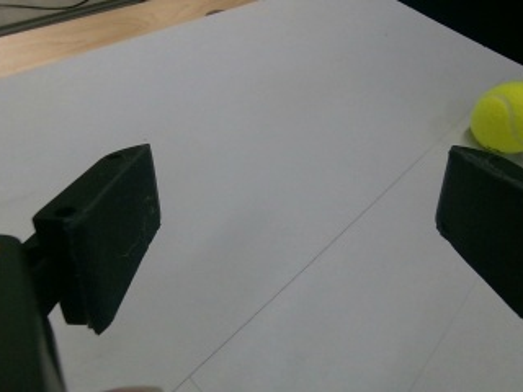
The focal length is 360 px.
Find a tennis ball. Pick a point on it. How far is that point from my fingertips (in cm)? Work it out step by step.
Where the fingertips would meet: at (291, 180), depth ≈ 10.8 cm
Tennis ball: at (514, 116), depth ≈ 30.7 cm
Forward = object depth − fingertip depth = 30.7 − 10.8 = 19.9 cm
Right of the fingertips ≈ 20.3 cm
Down from the fingertips ≈ -6.5 cm
Distance = √(forward² + right² + down²) = √(19.9² + 20.3² + (-6.5)²) = 29.2 cm
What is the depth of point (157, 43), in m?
0.376
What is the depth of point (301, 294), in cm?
22.7
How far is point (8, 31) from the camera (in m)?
1.458
